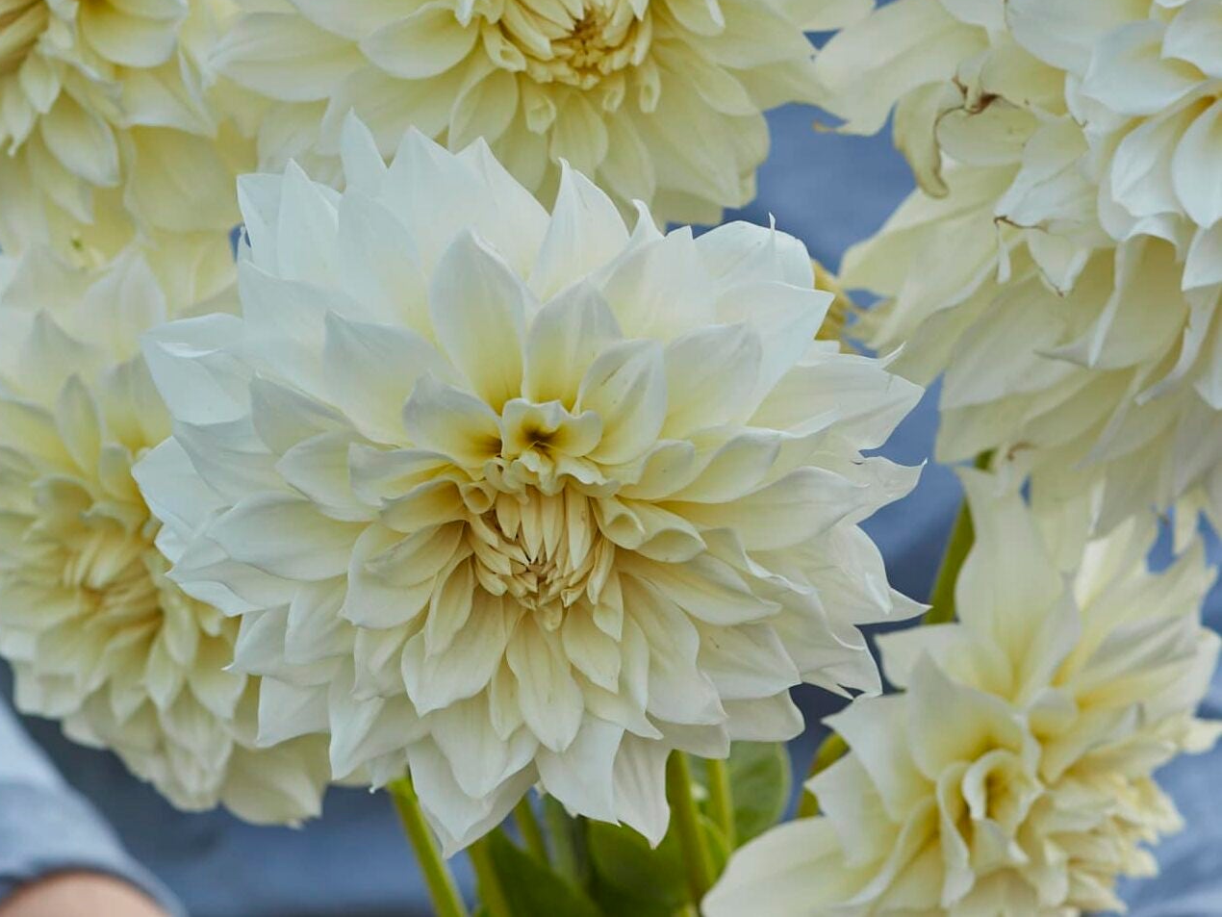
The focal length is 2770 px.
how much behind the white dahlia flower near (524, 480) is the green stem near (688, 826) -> I'd say 12.0 centimeters.
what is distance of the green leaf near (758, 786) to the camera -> It's about 77.3 centimeters away.
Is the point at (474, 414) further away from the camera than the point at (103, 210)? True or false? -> false
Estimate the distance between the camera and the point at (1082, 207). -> 59.6 centimeters.
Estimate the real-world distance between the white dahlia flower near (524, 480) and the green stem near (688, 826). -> I'd say 15.9 centimeters.
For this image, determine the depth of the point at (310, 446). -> I'd estimate 55.2 centimeters.
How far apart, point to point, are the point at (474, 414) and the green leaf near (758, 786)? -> Best guess: 26.3 centimeters.
